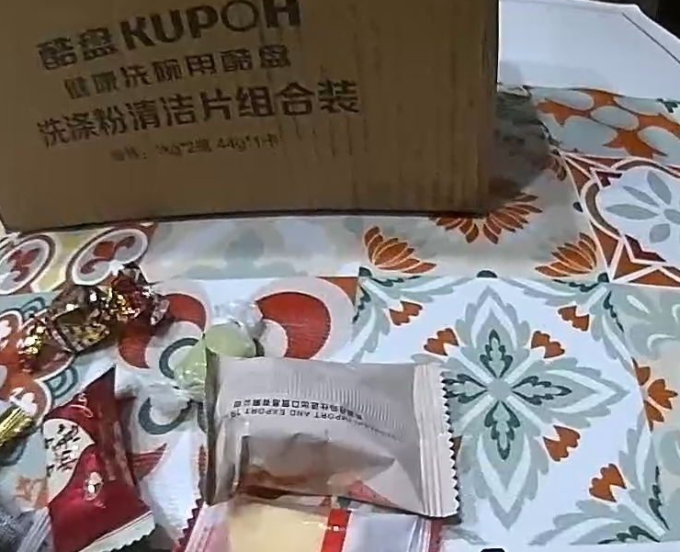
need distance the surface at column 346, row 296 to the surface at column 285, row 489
8.4 centimetres
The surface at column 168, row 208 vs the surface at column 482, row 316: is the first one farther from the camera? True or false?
true
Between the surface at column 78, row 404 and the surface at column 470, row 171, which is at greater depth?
the surface at column 470, row 171
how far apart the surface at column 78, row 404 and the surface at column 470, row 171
15.7 centimetres
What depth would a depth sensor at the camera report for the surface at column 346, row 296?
19.7 centimetres
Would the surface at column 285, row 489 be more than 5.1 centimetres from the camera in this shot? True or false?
true
